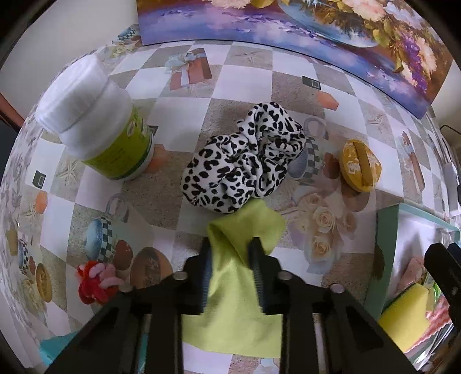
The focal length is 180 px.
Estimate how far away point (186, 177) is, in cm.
10.2
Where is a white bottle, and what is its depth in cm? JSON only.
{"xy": [95, 118], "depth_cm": 6.9}
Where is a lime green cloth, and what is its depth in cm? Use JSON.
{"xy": [232, 324], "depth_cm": 11.1}
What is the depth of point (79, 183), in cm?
14.0
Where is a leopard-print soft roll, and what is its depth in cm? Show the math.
Position in the image: (242, 165)
Opposite edges: (224, 135), (267, 195)
Size in pixels = √((267 − 224)² + (195 − 135)²) = 74 px
Real size ≈ 5.0 cm
Distance from the camera = focal length × real size ÷ size in pixels = 180 × 5.0 ÷ 74 = 12.2 cm
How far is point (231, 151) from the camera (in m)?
0.108
